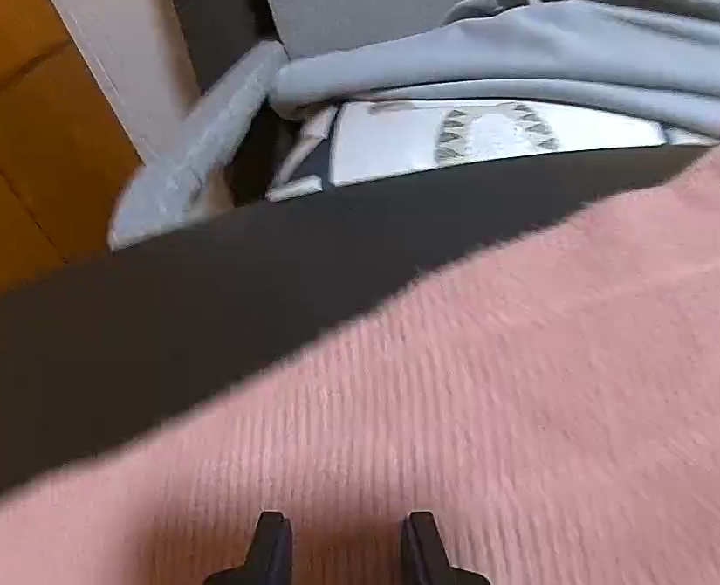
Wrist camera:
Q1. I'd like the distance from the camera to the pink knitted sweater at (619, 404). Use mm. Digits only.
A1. 131

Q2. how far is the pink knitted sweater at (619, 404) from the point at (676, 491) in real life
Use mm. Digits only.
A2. 30

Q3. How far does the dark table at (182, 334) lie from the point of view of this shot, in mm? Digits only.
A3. 233

